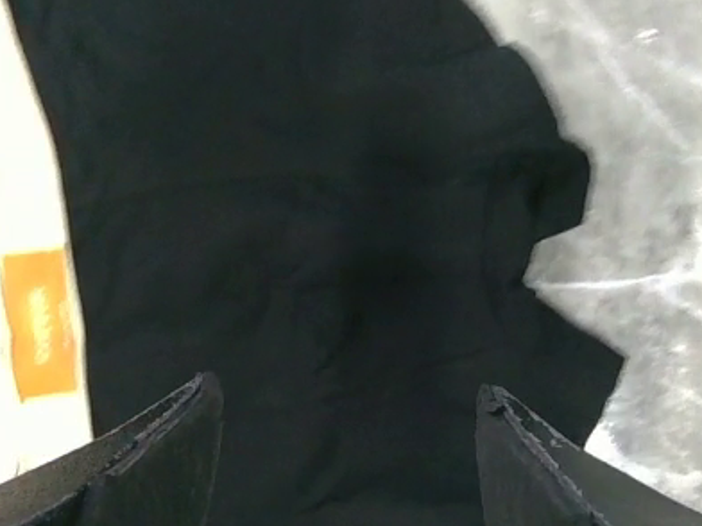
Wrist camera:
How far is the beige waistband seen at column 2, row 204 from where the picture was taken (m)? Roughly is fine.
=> 0.28
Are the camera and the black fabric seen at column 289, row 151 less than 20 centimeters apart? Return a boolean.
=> False
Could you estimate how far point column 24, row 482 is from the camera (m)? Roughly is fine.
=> 0.09
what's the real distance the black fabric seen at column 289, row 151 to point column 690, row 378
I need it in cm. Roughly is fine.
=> 17
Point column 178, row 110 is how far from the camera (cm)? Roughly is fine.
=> 27
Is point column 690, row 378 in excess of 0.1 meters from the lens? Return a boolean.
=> True
